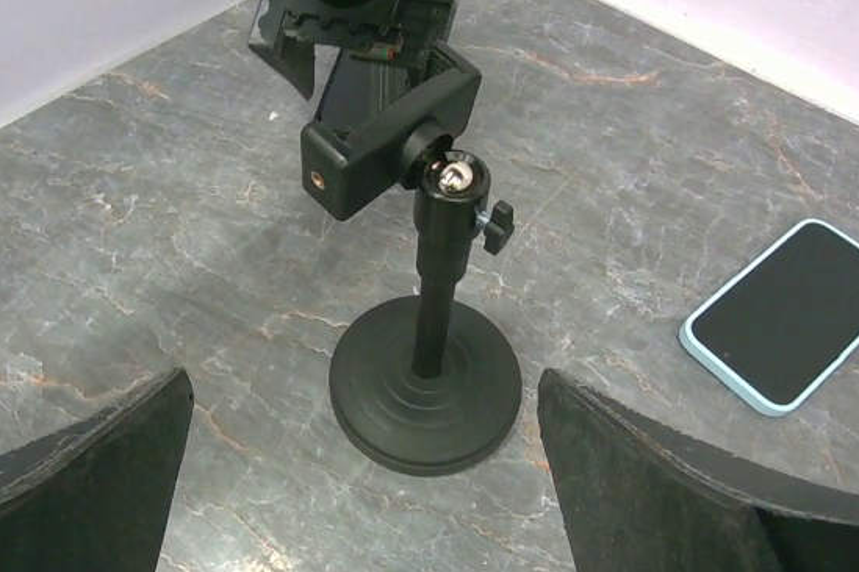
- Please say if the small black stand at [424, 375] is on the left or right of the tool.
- Easy: right.
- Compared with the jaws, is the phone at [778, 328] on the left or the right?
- It's right for the phone at [778, 328].
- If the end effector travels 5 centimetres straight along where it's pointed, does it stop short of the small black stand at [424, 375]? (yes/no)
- Yes.
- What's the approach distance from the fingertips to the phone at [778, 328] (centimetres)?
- Roughly 14.5 centimetres.
